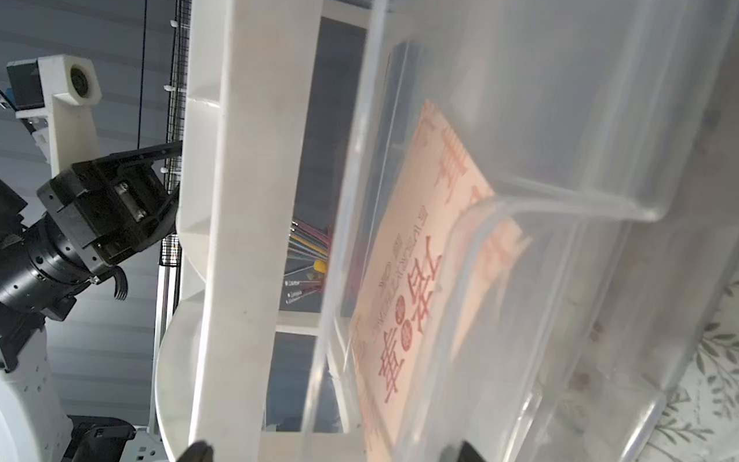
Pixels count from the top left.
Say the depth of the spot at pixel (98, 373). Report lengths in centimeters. 65.2 centimeters.
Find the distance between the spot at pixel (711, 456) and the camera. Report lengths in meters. 0.185 meters.
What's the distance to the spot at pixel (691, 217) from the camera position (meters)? 0.208 meters.
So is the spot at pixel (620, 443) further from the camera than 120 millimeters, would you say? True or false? True.
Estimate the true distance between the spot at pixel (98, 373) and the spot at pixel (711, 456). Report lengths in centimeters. 80.4 centimeters.
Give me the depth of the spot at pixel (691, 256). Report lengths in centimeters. 20.5 centimeters.
